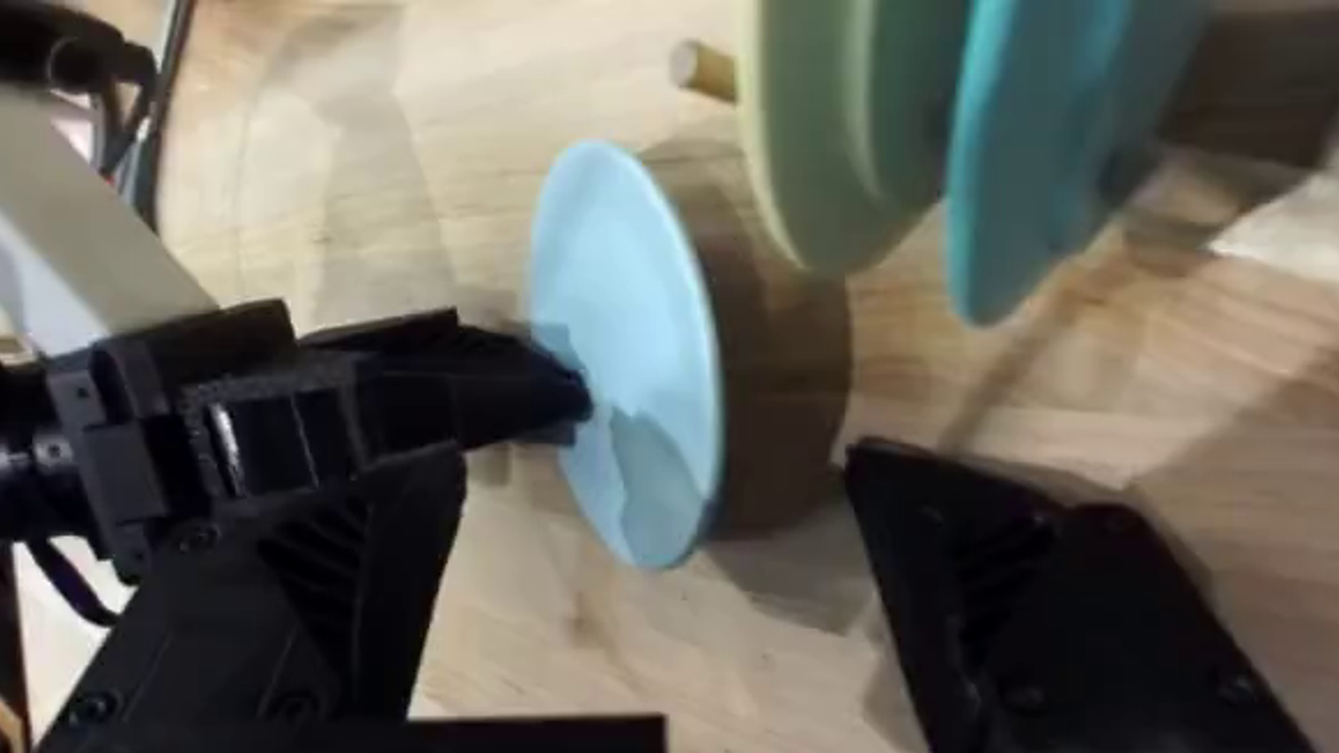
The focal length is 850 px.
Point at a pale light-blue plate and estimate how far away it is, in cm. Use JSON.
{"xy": [631, 368], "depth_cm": 22.4}
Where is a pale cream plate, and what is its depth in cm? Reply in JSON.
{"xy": [850, 116], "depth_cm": 10.1}
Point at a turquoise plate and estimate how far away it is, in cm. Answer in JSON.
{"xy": [1058, 116], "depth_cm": 8.2}
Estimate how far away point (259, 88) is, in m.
0.397
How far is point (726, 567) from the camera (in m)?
0.241
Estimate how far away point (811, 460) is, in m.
0.219
